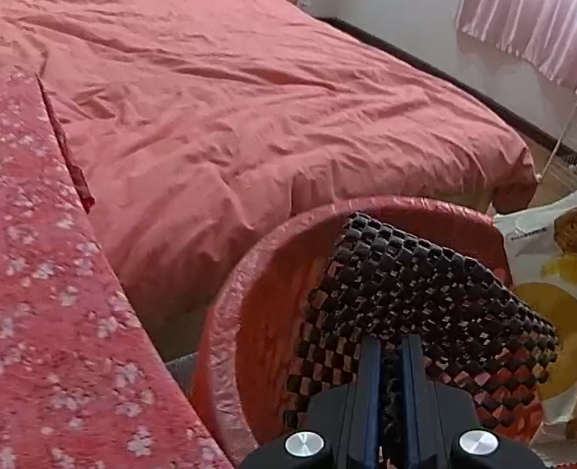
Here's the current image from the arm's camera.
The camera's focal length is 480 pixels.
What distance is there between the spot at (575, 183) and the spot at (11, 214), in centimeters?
I'd say 220.9 cm.
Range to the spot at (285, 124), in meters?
About 0.896 m from the camera.
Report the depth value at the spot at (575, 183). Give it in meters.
Maybe 1.889 m.
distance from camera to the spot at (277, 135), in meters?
Approximately 0.866 m.
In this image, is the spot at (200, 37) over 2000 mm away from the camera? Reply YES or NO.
NO
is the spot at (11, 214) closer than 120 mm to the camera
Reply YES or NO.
NO
